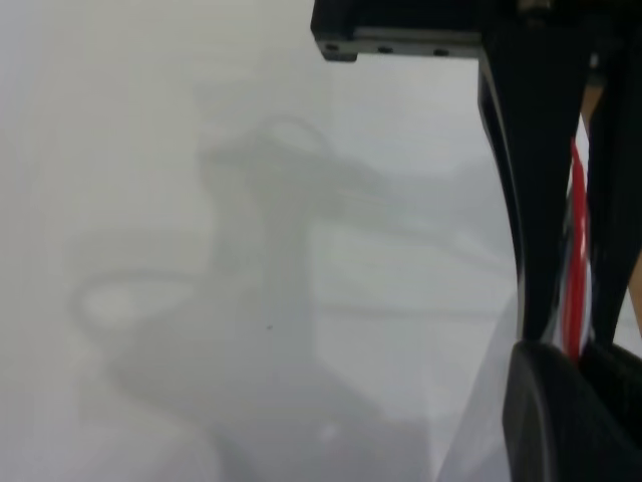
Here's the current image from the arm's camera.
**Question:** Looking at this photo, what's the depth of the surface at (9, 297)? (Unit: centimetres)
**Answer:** Roughly 31.4 cm

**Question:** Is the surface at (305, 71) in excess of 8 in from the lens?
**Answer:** Yes

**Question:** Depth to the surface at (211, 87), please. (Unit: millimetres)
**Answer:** Roughly 462 mm

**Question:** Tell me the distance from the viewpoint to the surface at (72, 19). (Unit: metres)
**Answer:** Roughly 0.443 m

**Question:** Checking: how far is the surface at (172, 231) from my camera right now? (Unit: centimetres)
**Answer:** Roughly 37.4 cm

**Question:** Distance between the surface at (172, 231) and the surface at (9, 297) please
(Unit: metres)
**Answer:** Roughly 0.096 m

